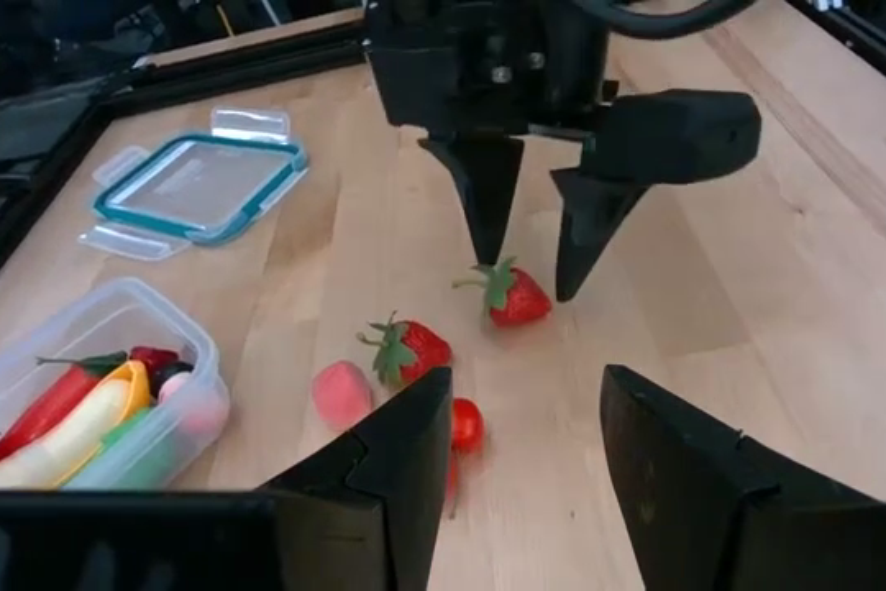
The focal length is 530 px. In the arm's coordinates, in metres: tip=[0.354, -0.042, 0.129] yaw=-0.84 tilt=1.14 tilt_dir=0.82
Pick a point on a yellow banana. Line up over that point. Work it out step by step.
Yellow banana: at (56, 447)
Going straight down, the gripper lands: below the image
Gap right in the image ≈ -0.242 m
Gap up in the image ≈ 0.066 m
Image right, in the arm's axes = (cos(yaw), sin(yaw)) = (cos(-0.84), sin(-0.84)) = (0.667, -0.745)
Image up, in the arm's axes = (-sin(yaw), cos(yaw)) = (0.745, 0.667)
Move = gap right * image right + gap up * image up = -0.242 * (0.667, -0.745) + 0.066 * (0.745, 0.667) = (-0.112, 0.224) m
Goal = tip + move = (0.354, -0.042) + (-0.112, 0.224) = (0.242, 0.182) m
Length of the move = sqrt((-0.112)^2 + 0.224^2) = 0.250 m
Lined up before moving (within 0.02 m)? 0.250 >= 0.02, so no
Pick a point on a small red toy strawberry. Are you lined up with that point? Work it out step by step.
Small red toy strawberry: at (519, 296)
Going straight down, the gripper lands: below the image
Gap right in the image ≈ -0.011 m
Gap up in the image ≈ 0.140 m
Image right, in the arm's axes = (cos(yaw), sin(yaw)) = (cos(-0.84), sin(-0.84)) = (0.667, -0.745)
Image up, in the arm's axes = (-sin(yaw), cos(yaw)) = (0.745, 0.667)
Move = gap right * image right + gap up * image up = -0.011 * (0.667, -0.745) + 0.140 * (0.745, 0.667) = (0.097, 0.102) m
Goal = tip + move = (0.354, -0.042) + (0.097, 0.102) = (0.451, 0.060) m
Length of the move = sqrt(0.097^2 + 0.102^2) = 0.141 m
Lined up (within 0.02 m)? 0.141 >= 0.02, so no
